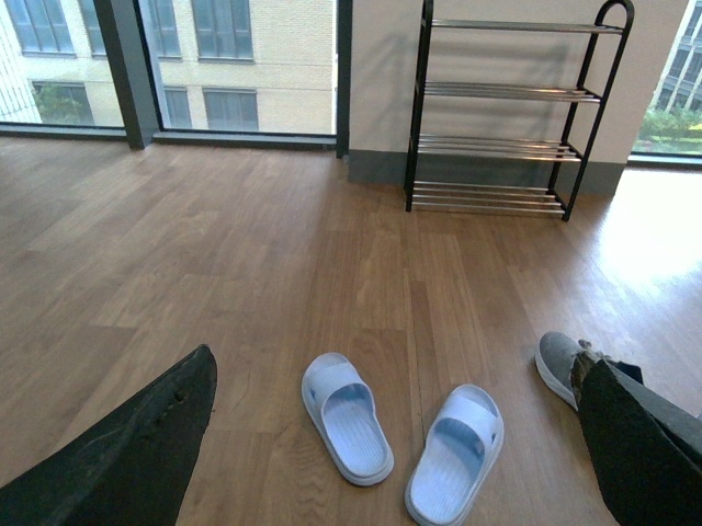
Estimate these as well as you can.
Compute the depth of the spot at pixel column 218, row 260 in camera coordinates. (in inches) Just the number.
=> 42.8
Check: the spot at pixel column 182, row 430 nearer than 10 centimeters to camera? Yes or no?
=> yes
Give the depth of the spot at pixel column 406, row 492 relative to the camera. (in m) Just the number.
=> 0.569
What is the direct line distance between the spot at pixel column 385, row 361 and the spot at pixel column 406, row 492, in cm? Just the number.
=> 25.9
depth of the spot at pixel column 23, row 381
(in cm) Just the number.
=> 73.4
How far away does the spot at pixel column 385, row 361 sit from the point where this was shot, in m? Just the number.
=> 0.796
